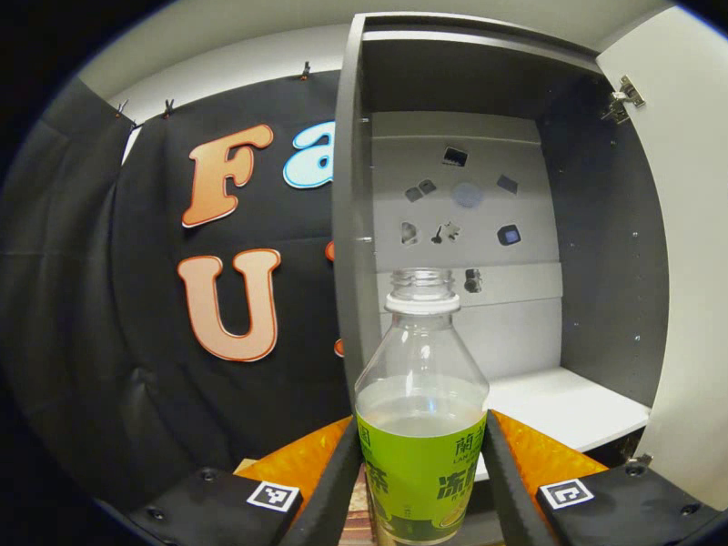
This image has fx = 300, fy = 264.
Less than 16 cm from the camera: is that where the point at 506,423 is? Yep
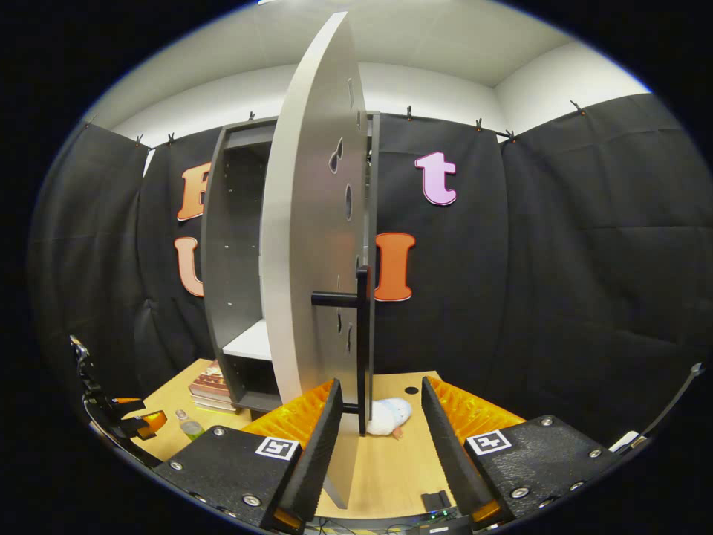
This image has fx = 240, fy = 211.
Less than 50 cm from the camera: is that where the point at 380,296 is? Nope
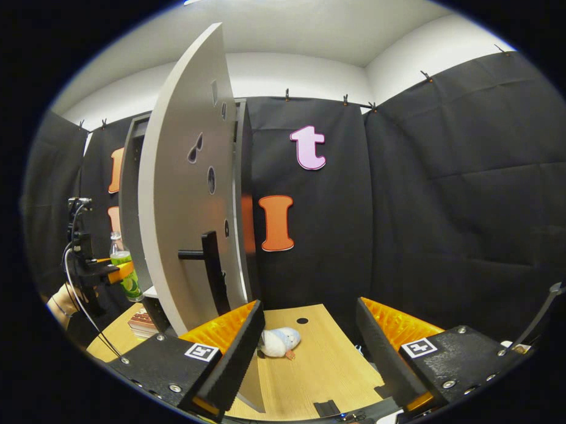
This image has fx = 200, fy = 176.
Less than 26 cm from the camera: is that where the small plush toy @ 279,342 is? Nope
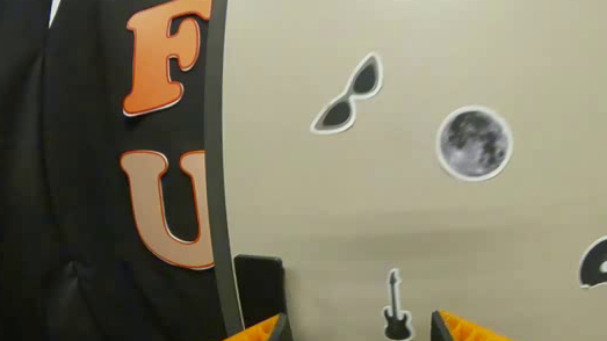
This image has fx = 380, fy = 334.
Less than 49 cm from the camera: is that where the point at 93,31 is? Nope
